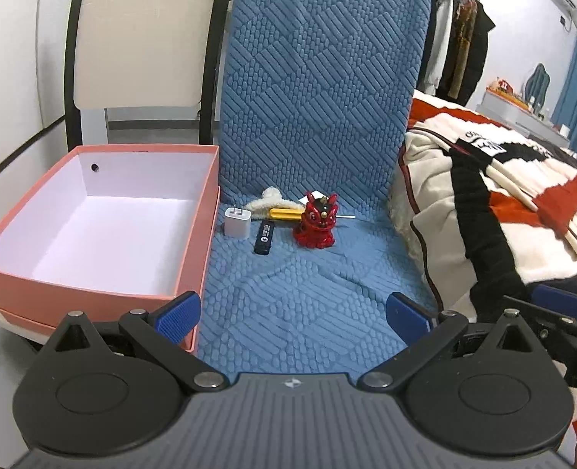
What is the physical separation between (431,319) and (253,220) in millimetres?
447

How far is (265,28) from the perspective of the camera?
390 millimetres

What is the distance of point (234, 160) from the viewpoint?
20.18 inches

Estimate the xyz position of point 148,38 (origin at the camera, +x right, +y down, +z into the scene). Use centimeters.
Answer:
(-26.0, -35.5, 38.9)

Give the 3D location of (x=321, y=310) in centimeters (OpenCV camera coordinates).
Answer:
(4.6, 10.5, 39.1)

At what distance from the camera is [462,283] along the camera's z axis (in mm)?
368

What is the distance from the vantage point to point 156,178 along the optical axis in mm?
503

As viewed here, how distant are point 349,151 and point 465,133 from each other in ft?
0.960

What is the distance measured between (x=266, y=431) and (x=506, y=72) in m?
2.851

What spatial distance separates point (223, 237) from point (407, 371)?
1.436ft

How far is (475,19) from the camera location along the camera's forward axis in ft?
3.497

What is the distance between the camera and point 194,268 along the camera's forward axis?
30.7 centimetres

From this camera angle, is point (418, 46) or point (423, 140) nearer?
point (418, 46)

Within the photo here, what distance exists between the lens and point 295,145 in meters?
0.517

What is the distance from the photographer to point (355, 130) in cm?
51.0

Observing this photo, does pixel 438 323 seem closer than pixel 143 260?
Yes

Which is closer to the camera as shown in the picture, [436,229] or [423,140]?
[436,229]

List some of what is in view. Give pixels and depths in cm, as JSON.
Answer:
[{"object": "cream chair", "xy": [142, 45], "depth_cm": 39.5}, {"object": "blue seat cover", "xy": [295, 301], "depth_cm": 39.6}]
